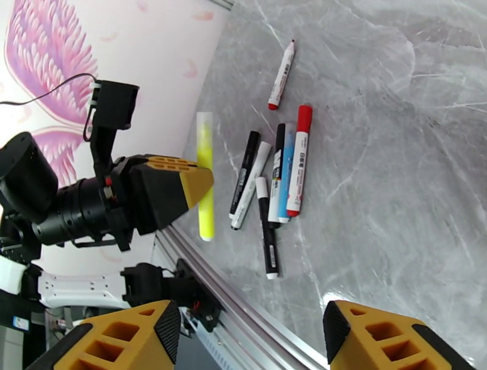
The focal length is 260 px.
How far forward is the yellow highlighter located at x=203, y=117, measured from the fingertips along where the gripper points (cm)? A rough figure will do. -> 18cm
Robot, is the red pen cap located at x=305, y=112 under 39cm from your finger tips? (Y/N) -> Y
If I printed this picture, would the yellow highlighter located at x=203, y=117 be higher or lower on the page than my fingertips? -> higher
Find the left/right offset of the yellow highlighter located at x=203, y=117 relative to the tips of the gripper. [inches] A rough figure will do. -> 2in to the left
